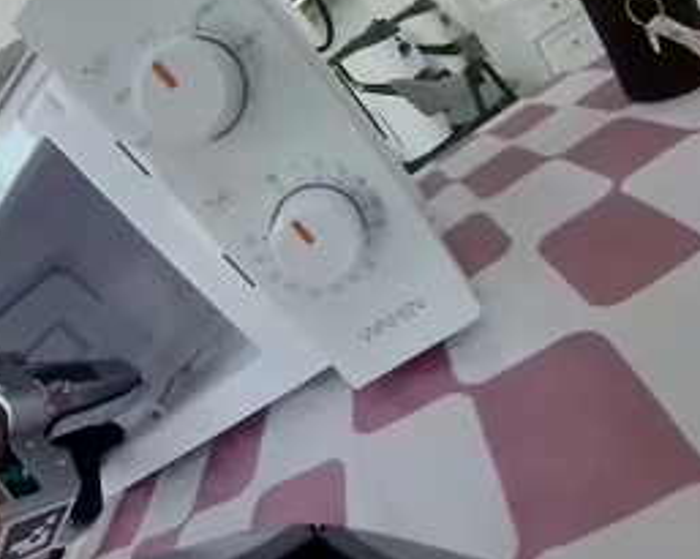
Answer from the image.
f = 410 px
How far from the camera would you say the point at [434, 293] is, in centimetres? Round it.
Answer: approximately 18 cm
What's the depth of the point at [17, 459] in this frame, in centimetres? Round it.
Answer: approximately 17 cm
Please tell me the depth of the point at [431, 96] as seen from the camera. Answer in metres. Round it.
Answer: approximately 1.85 m
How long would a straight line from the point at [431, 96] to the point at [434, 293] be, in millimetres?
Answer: approximately 1907 mm
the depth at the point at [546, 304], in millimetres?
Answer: approximately 190 mm
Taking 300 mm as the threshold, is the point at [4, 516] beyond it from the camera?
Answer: no
